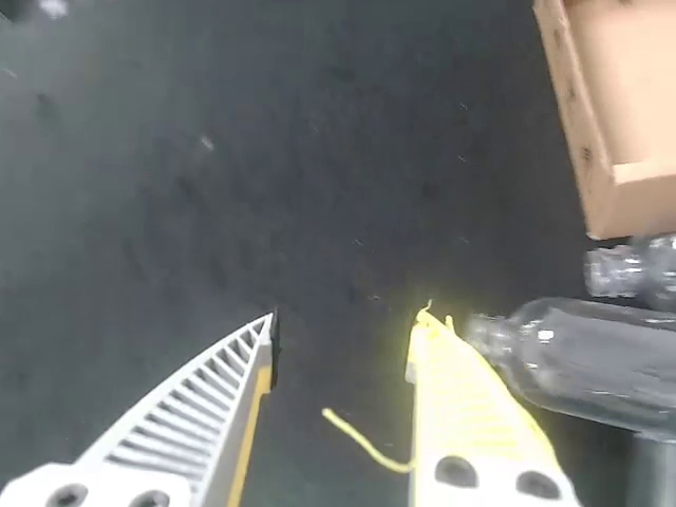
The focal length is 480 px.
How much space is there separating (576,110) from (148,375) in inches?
9.91

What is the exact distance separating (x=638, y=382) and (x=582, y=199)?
9.8 cm

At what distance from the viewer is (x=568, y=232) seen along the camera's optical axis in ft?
0.733

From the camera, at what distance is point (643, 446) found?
18.2cm

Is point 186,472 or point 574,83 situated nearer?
point 186,472

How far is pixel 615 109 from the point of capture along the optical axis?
0.239 meters

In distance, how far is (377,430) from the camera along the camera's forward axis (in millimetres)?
215

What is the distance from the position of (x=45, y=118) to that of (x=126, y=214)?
157 mm

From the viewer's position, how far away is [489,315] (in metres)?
0.220

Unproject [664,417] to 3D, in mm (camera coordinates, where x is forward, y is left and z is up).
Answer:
(156, -111, -56)

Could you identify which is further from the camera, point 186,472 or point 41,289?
point 41,289

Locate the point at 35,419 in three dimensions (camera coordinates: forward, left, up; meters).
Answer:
(0.281, 0.170, -0.100)

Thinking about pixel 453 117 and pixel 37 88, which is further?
pixel 37 88

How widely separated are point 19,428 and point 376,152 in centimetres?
26.5

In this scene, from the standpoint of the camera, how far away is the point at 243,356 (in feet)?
0.369

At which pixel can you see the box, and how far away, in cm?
(617, 107), 23.9 cm

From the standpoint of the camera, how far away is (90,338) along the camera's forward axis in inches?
11.51

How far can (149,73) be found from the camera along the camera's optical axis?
0.383 m
